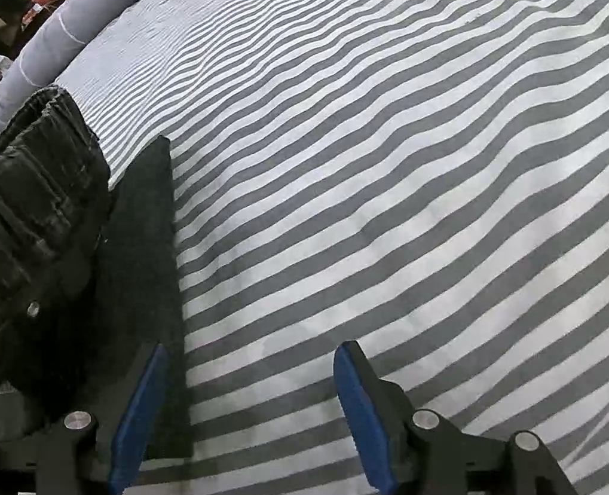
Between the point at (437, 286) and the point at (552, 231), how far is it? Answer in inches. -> 2.0 in
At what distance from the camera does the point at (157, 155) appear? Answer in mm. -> 240 mm
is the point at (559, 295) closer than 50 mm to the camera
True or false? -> False
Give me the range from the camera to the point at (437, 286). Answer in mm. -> 129 mm
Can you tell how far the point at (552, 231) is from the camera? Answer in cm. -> 11.5 cm
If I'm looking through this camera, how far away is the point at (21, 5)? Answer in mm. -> 1377 mm
